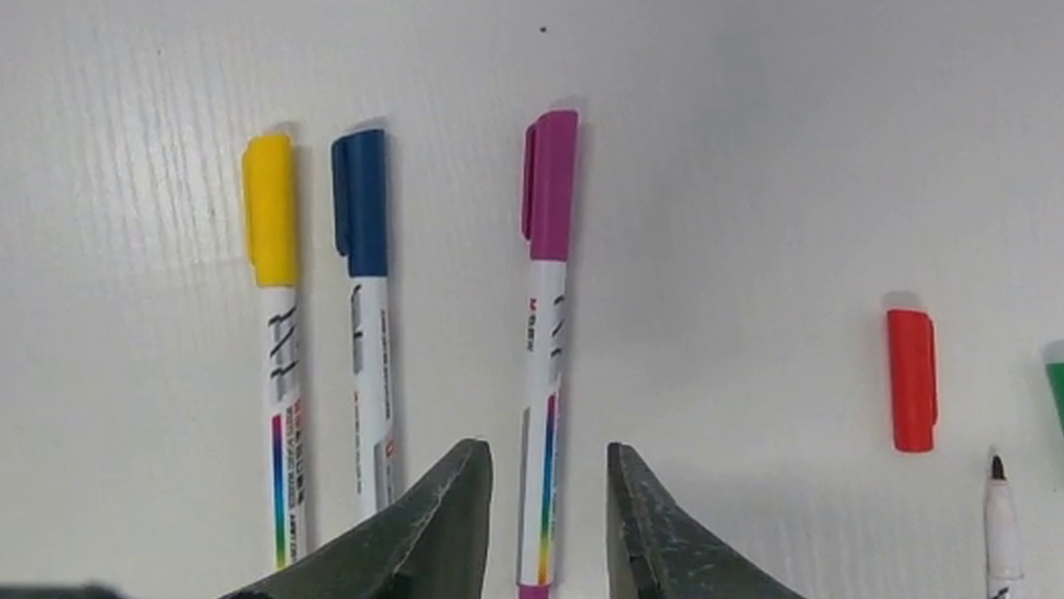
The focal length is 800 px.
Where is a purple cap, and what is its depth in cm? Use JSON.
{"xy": [553, 137], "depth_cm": 22.1}
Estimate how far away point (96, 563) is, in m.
0.230
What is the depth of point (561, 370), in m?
0.232
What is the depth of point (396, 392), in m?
0.231
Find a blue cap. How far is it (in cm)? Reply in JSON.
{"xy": [360, 171], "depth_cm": 22.0}
